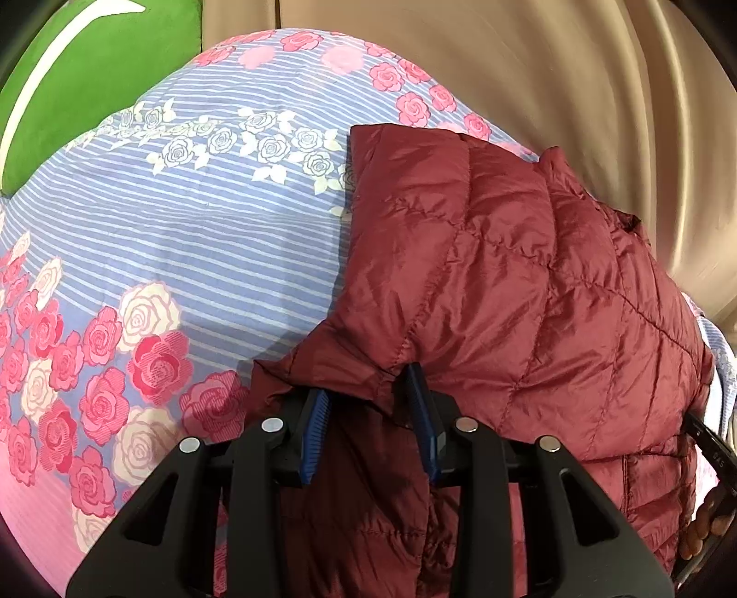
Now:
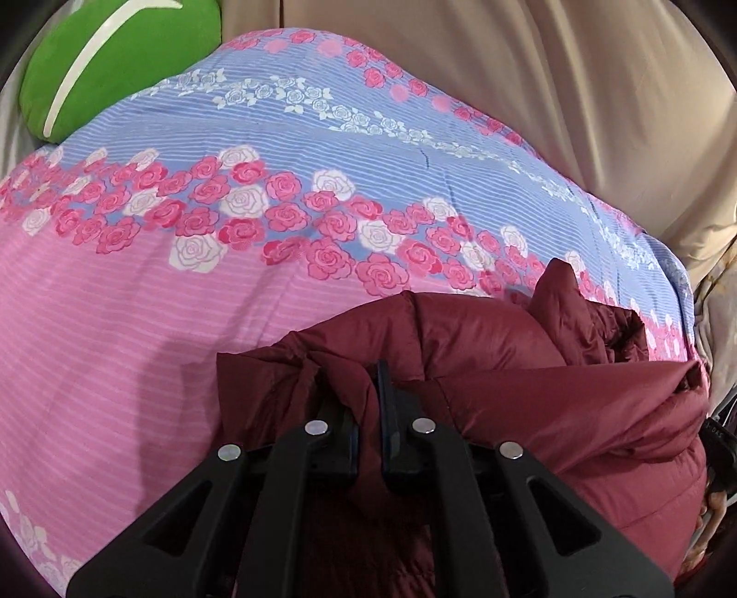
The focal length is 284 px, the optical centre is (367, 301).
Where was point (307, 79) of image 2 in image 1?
[299, 114]
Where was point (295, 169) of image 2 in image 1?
[242, 355]
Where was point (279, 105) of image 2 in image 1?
[245, 167]
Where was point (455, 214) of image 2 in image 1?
hidden
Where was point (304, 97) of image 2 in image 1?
[289, 148]
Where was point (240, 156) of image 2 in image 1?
[149, 315]
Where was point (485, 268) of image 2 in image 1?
hidden
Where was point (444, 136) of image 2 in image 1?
hidden
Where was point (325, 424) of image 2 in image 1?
on the gripper
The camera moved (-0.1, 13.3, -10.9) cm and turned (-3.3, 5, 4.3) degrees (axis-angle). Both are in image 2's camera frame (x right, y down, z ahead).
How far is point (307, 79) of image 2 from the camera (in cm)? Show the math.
Same point in image 1: (299, 114)
Lens distortion: too large to triangulate
Depth: about 26.7 cm
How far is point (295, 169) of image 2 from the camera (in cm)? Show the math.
Same point in image 1: (242, 355)
Lens distortion: too large to triangulate
Depth: about 21.7 cm
